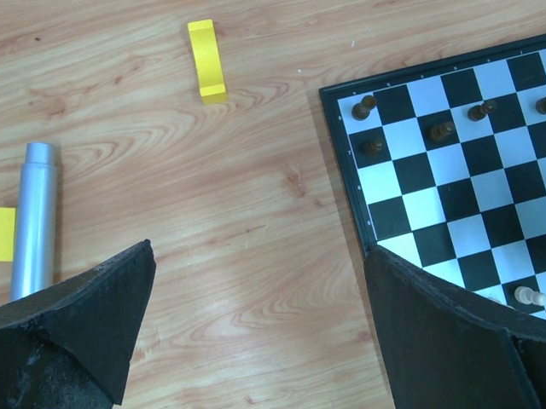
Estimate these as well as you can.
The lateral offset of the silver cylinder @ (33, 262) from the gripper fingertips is 20.7cm to the left.
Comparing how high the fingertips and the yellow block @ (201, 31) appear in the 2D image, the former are lower.
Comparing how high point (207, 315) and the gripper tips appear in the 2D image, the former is lower.
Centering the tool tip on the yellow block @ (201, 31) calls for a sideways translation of 5.9cm to the left.
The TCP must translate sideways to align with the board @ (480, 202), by 21.5cm to the right.
